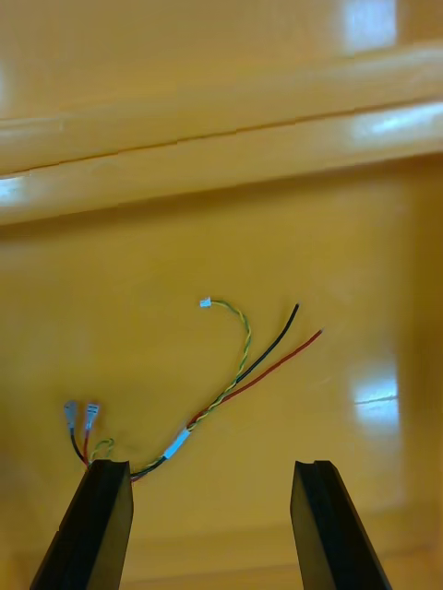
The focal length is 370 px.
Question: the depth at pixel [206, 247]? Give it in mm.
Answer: 185

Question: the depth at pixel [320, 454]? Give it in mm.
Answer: 231

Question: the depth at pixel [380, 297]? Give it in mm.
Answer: 196

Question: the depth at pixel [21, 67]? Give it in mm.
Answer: 159

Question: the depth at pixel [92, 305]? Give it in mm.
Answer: 195

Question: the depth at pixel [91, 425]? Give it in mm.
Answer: 220

